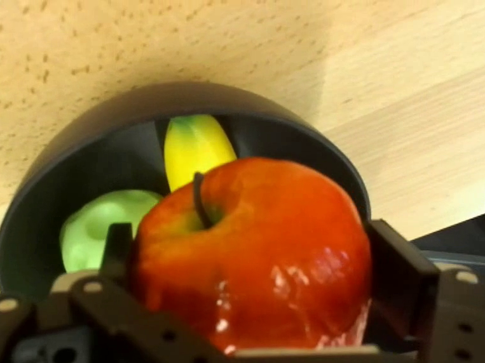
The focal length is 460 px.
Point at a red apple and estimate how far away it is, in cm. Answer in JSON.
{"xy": [274, 254], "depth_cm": 12.5}
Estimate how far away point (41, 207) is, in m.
0.222
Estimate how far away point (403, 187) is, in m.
0.285
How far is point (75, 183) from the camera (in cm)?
23.8
